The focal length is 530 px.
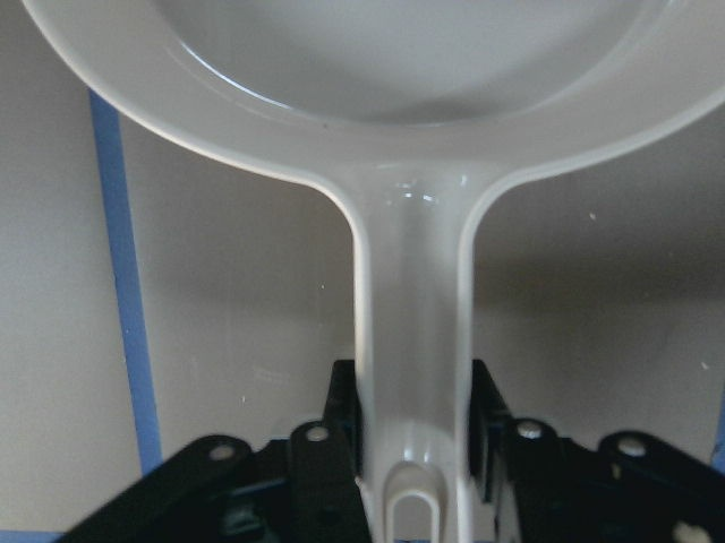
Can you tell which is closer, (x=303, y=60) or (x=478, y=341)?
(x=303, y=60)

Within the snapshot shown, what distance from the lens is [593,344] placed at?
20.5 cm

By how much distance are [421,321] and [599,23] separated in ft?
0.39

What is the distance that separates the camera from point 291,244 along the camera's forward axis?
19.9 cm

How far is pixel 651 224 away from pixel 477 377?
3.93 inches

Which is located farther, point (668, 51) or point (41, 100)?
point (41, 100)

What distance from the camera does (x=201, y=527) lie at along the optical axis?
9.1 cm

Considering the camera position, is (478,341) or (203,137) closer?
(203,137)

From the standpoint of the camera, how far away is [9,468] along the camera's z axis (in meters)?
0.22

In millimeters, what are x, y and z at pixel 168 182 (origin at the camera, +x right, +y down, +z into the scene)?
(-75, -32, 195)

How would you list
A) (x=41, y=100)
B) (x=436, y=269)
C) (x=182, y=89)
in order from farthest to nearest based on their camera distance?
(x=41, y=100)
(x=182, y=89)
(x=436, y=269)

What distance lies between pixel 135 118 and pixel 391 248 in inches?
3.11

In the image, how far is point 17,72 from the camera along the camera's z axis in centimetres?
18.7

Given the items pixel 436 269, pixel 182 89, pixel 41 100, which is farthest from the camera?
pixel 41 100

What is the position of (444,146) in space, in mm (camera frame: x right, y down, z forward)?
(23, -39, 169)

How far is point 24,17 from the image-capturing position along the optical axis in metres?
0.18

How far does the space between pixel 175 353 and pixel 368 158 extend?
116 millimetres

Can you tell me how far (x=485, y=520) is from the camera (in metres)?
0.17

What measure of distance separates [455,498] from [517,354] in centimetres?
8.1

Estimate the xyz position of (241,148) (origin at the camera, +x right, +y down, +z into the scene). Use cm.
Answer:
(-3.7, -3.5, 15.2)

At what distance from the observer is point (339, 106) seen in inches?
7.27

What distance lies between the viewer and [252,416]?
8.47 inches
